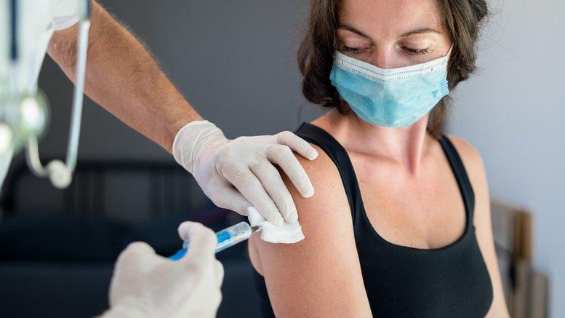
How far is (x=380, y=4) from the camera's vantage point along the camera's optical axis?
1.12 meters

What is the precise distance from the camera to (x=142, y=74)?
48.4 inches

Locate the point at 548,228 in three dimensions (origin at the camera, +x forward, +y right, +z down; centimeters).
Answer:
(216, 92, 24)

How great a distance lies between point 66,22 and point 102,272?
2.11m

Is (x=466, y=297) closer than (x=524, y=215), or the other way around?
(x=466, y=297)

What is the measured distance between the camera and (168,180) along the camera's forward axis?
4.16 meters

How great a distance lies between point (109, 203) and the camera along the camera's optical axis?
13.7 ft

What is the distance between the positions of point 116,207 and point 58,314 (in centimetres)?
134

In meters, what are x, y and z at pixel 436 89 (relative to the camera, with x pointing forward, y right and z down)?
(1.20, 0.30, -0.13)

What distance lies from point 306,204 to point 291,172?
7 centimetres

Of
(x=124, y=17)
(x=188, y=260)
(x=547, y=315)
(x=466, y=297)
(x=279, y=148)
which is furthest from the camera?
(x=124, y=17)

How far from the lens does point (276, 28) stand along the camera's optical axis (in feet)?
13.0

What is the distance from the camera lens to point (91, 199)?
417 centimetres

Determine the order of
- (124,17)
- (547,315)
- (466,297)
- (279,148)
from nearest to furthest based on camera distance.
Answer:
(279,148) → (466,297) → (547,315) → (124,17)

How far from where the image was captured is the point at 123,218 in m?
4.13

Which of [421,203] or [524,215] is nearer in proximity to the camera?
[421,203]

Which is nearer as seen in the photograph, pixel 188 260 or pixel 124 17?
pixel 188 260

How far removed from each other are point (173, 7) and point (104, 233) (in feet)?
5.00

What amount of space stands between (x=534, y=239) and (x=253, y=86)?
219 centimetres

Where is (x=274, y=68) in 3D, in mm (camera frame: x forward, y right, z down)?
(4008, -52, -585)

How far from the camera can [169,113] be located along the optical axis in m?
1.21

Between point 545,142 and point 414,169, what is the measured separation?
102 cm

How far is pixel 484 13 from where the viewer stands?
1258 millimetres
